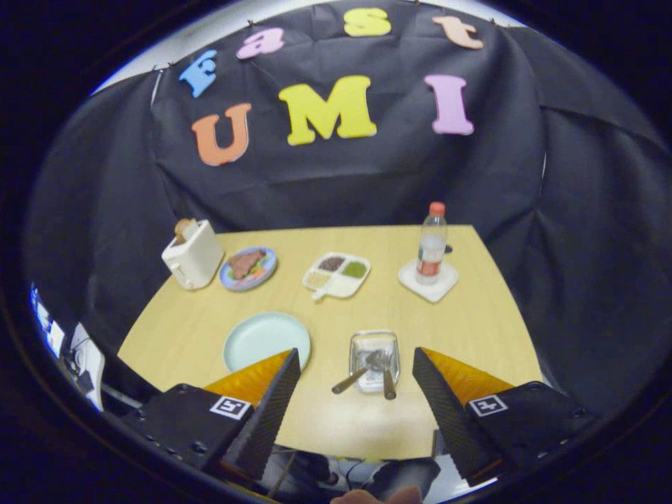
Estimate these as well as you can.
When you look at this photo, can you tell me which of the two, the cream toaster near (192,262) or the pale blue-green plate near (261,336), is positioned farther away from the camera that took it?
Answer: cream toaster
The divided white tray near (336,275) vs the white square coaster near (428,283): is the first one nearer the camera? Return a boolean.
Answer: false
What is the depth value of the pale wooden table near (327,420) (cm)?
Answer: 27.9
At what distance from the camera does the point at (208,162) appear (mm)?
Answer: 878
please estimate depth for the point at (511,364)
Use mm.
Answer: 281
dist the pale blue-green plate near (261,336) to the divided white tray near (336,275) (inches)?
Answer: 10.6
